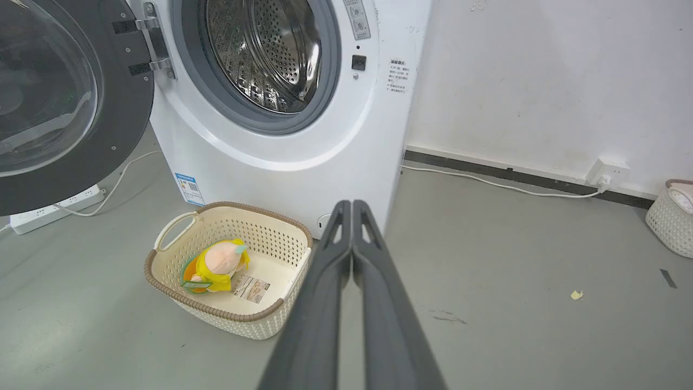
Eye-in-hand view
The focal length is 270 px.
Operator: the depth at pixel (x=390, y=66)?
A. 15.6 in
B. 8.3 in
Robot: A
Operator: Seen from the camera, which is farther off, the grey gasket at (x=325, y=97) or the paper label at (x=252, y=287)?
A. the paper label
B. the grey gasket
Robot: A
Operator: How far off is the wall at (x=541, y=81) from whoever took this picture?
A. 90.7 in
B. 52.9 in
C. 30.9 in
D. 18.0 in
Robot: C
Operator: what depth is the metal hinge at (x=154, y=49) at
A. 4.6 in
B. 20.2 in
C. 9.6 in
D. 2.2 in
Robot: B
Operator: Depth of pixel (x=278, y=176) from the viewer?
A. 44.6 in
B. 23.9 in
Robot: B
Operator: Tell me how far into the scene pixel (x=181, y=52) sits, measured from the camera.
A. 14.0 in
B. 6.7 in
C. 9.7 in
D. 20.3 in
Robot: D
